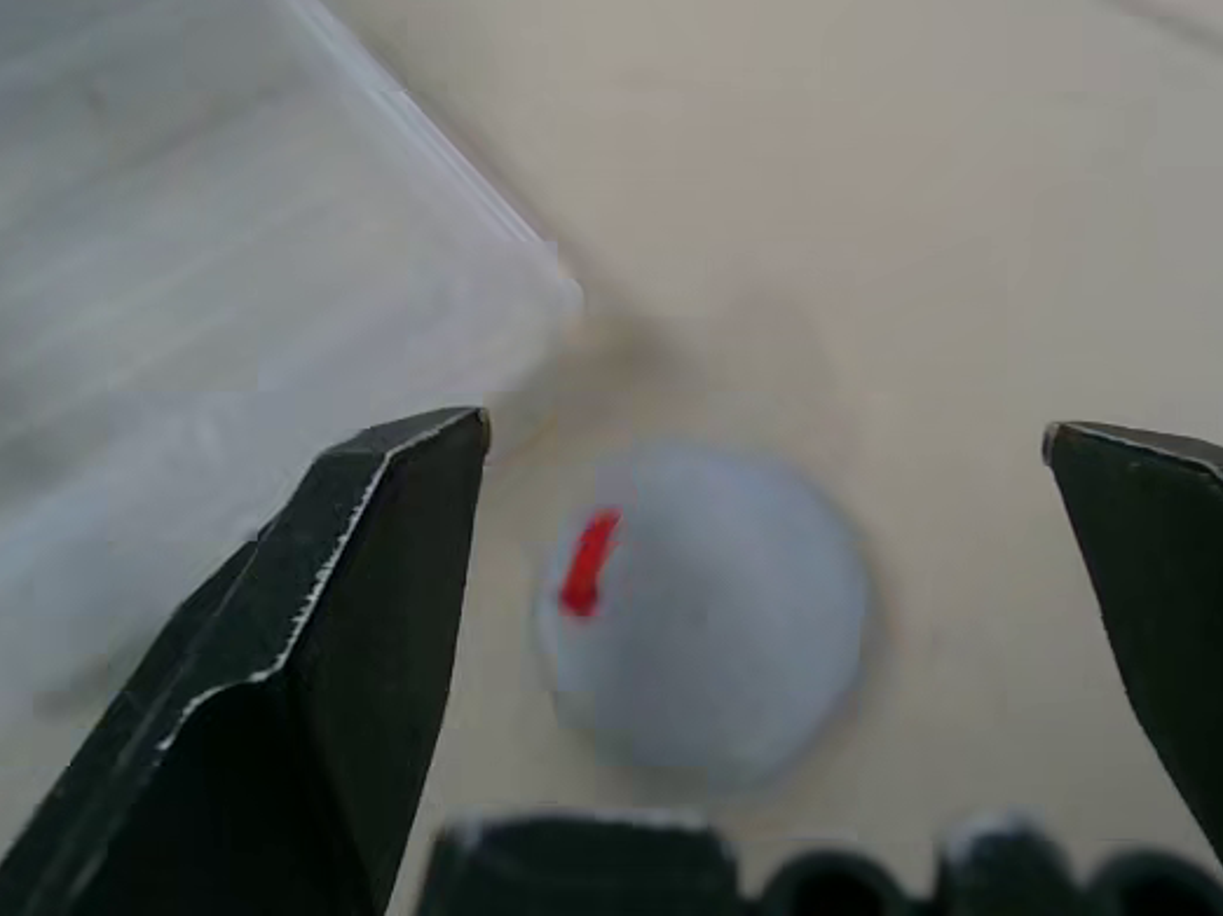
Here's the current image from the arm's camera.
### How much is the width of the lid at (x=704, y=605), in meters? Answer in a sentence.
The physical width of the lid at (x=704, y=605) comes out to 0.049 meters.

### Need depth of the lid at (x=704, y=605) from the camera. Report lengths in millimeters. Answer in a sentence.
The distance from the camera to the lid at (x=704, y=605) is 142 millimeters.

